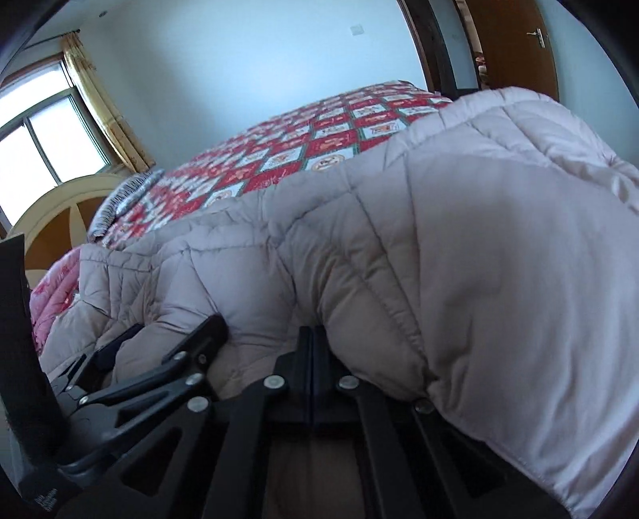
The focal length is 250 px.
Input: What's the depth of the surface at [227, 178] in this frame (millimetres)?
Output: 459 mm
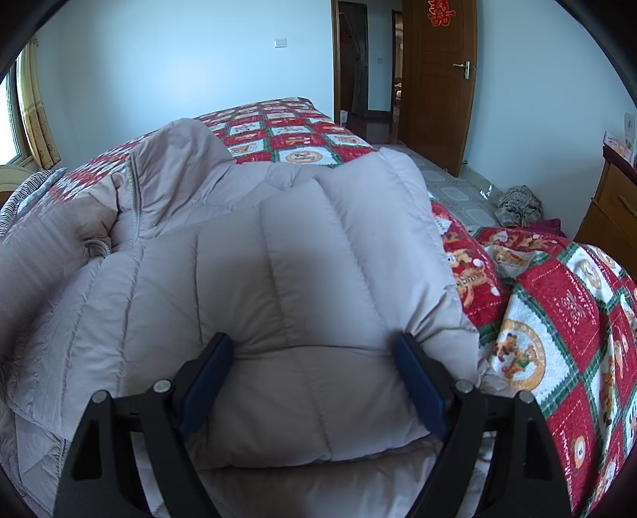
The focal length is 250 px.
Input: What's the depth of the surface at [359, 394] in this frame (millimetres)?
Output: 84 mm
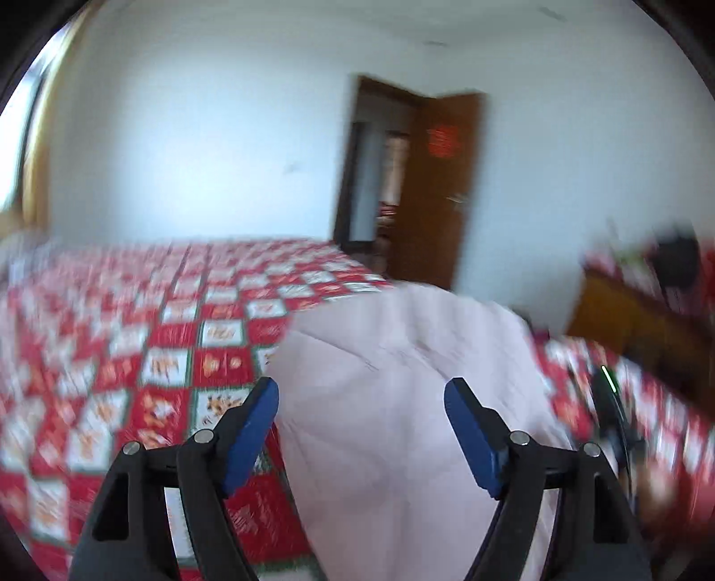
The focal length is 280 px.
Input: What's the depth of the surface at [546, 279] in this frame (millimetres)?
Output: 1643 mm
